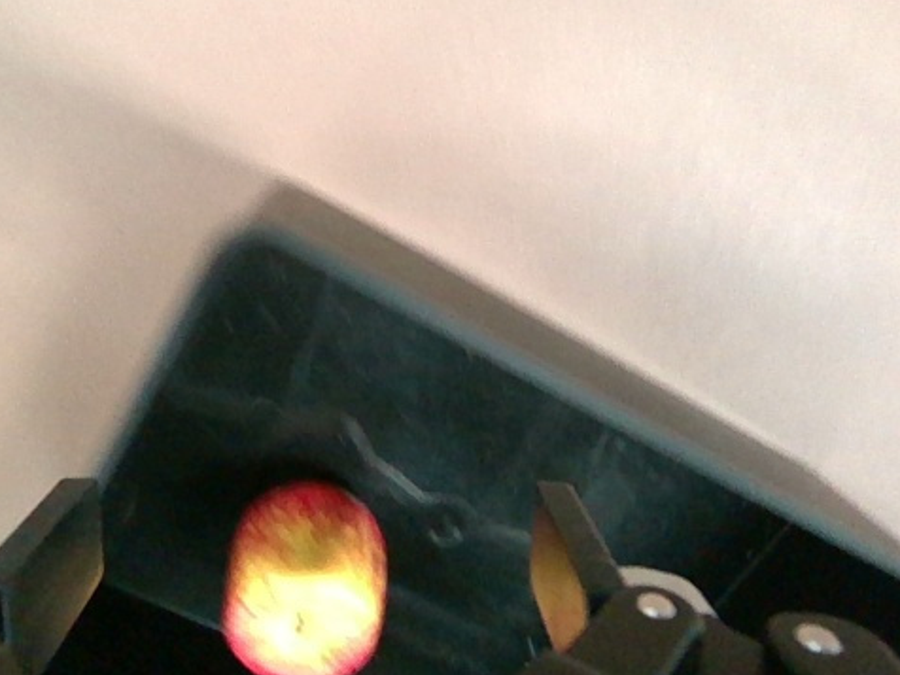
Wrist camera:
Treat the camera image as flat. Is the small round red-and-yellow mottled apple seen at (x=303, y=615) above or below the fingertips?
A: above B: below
B: below
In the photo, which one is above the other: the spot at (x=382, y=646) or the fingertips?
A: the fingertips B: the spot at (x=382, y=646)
A: the fingertips
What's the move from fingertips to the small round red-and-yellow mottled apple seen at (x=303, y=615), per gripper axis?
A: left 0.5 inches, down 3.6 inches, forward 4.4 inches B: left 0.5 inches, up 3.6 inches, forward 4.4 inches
A: left 0.5 inches, down 3.6 inches, forward 4.4 inches
